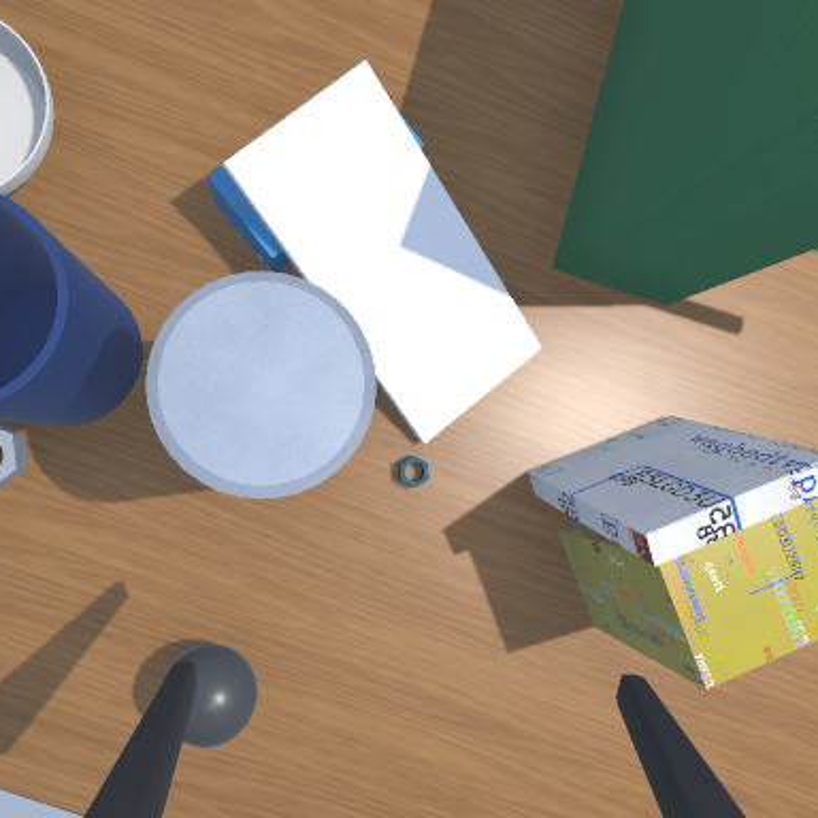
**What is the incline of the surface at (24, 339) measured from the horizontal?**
0°

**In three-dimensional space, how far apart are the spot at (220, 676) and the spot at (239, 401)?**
135 mm

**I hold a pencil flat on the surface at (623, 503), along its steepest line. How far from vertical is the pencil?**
12°

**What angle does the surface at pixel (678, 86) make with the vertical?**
0°

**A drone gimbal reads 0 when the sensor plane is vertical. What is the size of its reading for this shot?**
79°

